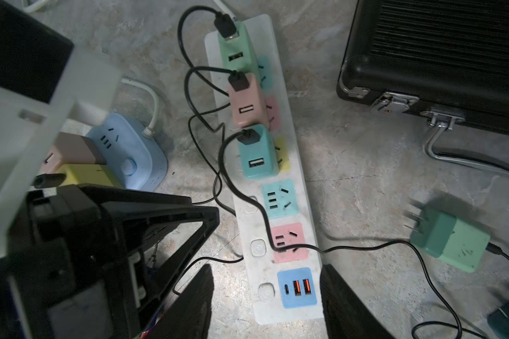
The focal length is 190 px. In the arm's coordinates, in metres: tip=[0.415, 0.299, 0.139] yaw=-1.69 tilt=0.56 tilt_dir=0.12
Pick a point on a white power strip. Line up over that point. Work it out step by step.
White power strip: pixel (253, 226)
Where the gripper would land: (278, 229)
Offset right in the picture ≈ -0.027 m
Offset up in the picture ≈ 0.002 m
Picture right, in the arm's axes = (cos(yaw), sin(yaw)) = (cos(-1.69), sin(-1.69)) = (-0.119, -0.993)
Picture up, in the arm's axes = (-sin(yaw), cos(yaw)) = (0.993, -0.119)
Move = offset right * picture right + offset up * picture up = -0.027 * (-0.119, -0.993) + 0.002 * (0.993, -0.119) = (0.005, 0.027) m
Target = tip + move = (0.415, 0.299) + (0.005, 0.027) = (0.420, 0.326) m
Length of the move = sqrt(0.005^2 + 0.027^2) = 0.027 m
Lined up to begin with (within 0.02 m)? 0.027 >= 0.02, so no
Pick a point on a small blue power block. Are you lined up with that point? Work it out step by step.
Small blue power block: pixel (133, 152)
Where the gripper would land: (278, 229)
Offset right in the picture ≈ -0.171 m
Offset up in the picture ≈ 0.076 m
Picture right, in the arm's axes = (cos(yaw), sin(yaw)) = (cos(-1.69), sin(-1.69)) = (-0.119, -0.993)
Picture up, in the arm's axes = (-sin(yaw), cos(yaw)) = (0.993, -0.119)
Move = offset right * picture right + offset up * picture up = -0.171 * (-0.119, -0.993) + 0.076 * (0.993, -0.119) = (0.096, 0.161) m
Target = tip + move = (0.415, 0.299) + (0.096, 0.161) = (0.511, 0.460) m
Length of the move = sqrt(0.096^2 + 0.161^2) = 0.187 m
Lined up (within 0.02 m)? 0.187 >= 0.02, so no
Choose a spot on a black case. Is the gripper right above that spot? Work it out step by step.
Black case: pixel (442, 58)
Where the gripper would land: (278, 229)
Offset right in the picture ≈ 0.132 m
Offset up in the picture ≈ 0.136 m
Picture right, in the arm's axes = (cos(yaw), sin(yaw)) = (cos(-1.69), sin(-1.69)) = (-0.119, -0.993)
Picture up, in the arm's axes = (-sin(yaw), cos(yaw)) = (0.993, -0.119)
Move = offset right * picture right + offset up * picture up = 0.132 * (-0.119, -0.993) + 0.136 * (0.993, -0.119) = (0.119, -0.147) m
Target = tip + move = (0.415, 0.299) + (0.119, -0.147) = (0.534, 0.152) m
Length of the move = sqrt(0.119^2 + (-0.147)^2) = 0.189 m
Lined up (within 0.02 m)? 0.189 >= 0.02, so no
